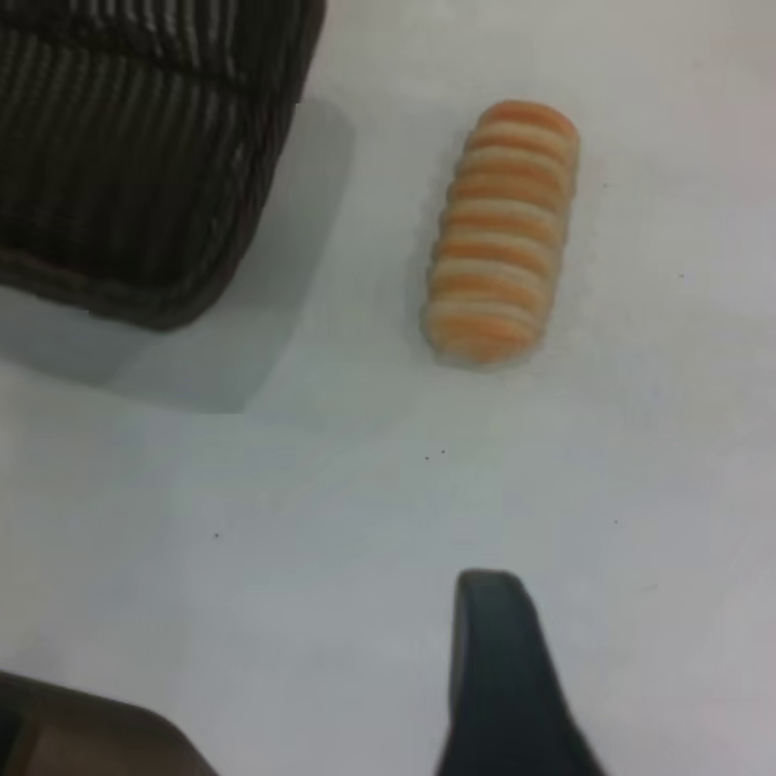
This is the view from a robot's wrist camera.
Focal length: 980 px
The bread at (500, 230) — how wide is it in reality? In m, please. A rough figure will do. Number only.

0.06

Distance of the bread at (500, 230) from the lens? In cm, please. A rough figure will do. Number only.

48

